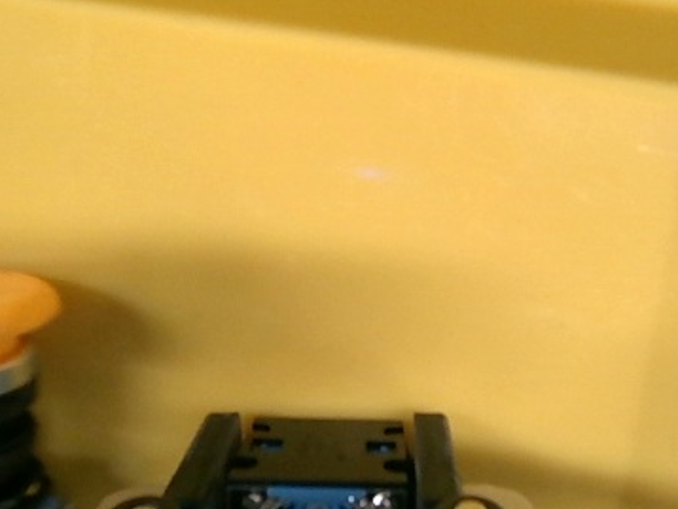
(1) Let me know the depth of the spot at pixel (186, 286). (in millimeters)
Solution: 164 millimeters.
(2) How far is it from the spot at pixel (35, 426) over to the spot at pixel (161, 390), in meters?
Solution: 0.027 meters.
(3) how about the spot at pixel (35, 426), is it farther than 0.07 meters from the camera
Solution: Yes.
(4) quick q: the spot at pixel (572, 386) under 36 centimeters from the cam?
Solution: Yes.
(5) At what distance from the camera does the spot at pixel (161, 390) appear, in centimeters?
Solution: 16.8 centimeters.
